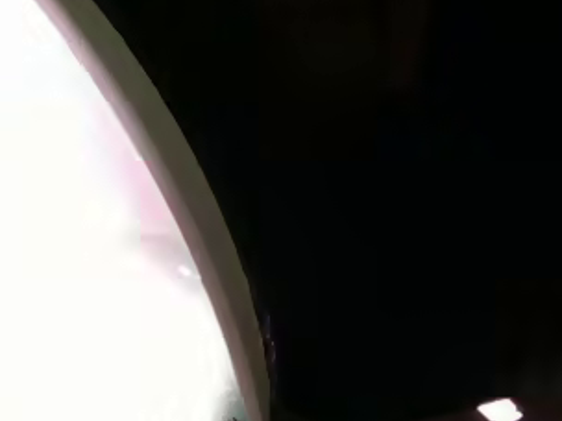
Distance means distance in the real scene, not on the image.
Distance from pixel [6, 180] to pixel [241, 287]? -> About 5.0 cm.
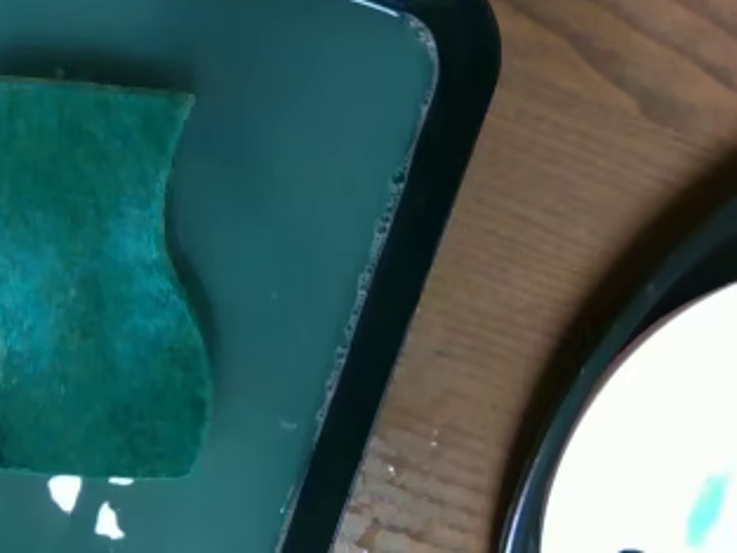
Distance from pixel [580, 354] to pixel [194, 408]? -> About 13.9 cm.
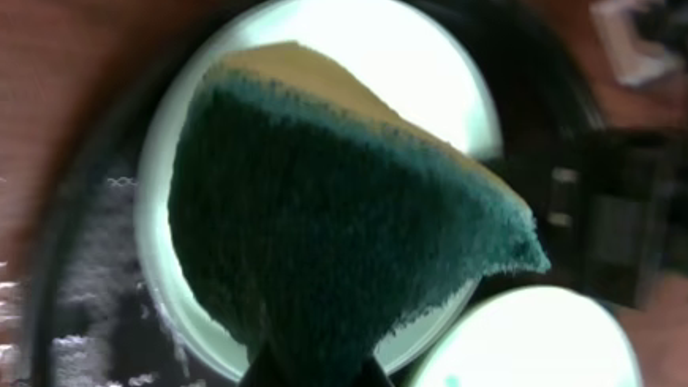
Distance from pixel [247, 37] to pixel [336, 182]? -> About 16.0 cm.
